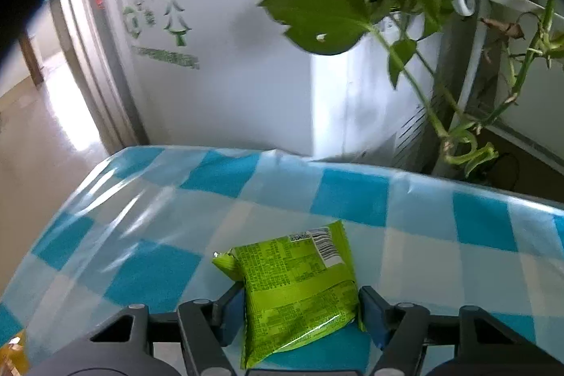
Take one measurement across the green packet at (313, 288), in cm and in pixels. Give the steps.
Physical span ≈ 5.1 cm
Opposite edges: (246, 307), (355, 277)
Span in the image = √((355 - 246)² + (307 - 277)²) = 113 px
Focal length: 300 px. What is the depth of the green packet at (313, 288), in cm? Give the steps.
Distance = focal length × physical span / span in the image = 300 × 5.1 / 113 = 13.5 cm
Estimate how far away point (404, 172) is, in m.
0.24
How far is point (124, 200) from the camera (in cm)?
22.3
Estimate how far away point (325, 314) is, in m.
0.12
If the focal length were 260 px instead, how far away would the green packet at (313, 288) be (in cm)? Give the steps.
Distance = focal length × physical span / span in the image = 260 × 5.1 / 113 = 11.7 cm
